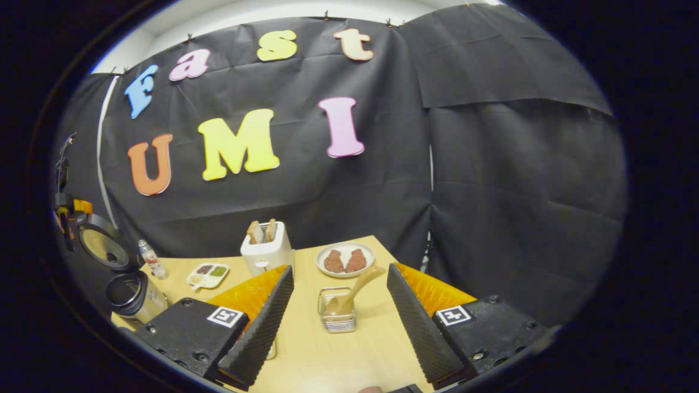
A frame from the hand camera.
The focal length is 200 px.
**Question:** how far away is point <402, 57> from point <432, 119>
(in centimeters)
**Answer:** 46.9

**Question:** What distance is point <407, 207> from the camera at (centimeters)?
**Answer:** 98.0

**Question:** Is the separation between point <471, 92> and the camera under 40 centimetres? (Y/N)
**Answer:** N

